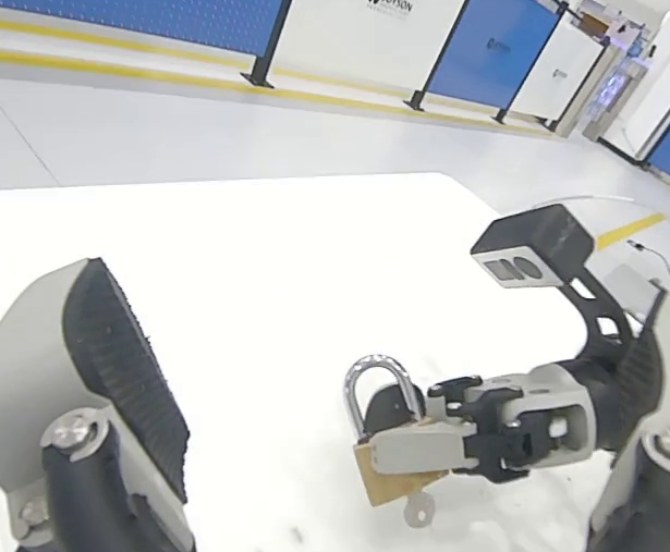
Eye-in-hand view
pixel 336,25 camera distance - 9.3 feet.
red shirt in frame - No.
the small silver key camera depth - 1.0 feet.
